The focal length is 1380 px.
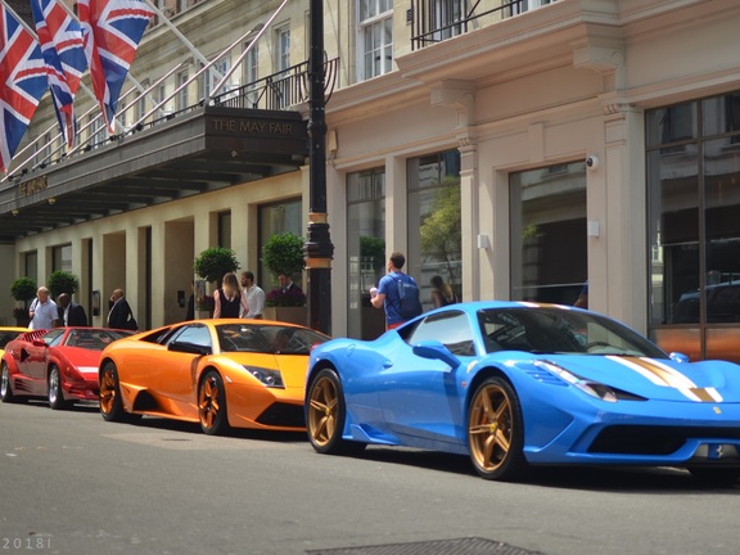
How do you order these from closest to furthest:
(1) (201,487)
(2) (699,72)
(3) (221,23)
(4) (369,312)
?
(1) (201,487), (2) (699,72), (4) (369,312), (3) (221,23)

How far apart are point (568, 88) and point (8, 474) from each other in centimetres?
1106

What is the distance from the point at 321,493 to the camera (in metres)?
8.58

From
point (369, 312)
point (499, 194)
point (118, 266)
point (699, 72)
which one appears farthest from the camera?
point (118, 266)

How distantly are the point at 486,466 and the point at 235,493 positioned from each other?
76.3 inches

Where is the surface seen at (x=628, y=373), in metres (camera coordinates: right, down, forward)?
(1.74, 0.64, 9.31)

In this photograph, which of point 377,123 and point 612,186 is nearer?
point 612,186

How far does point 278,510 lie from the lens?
25.5ft

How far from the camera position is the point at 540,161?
63.2 feet

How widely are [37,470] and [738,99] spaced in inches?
394

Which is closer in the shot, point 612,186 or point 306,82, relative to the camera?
point 612,186

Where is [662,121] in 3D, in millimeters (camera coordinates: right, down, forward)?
(3689, -1970, 17455)

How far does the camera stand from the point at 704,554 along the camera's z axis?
6.38 m

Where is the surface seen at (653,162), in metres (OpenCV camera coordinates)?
(3.60, -1.46, 17.60)

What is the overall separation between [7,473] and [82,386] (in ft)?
28.3

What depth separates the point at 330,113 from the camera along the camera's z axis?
23987mm

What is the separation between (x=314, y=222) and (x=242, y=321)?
6.29 ft

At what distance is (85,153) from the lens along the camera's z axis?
29382 mm

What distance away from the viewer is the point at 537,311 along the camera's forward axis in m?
10.6

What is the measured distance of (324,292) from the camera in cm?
1627

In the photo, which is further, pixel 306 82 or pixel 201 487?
pixel 306 82

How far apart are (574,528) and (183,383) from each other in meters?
7.87

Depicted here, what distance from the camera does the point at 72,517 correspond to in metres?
7.47
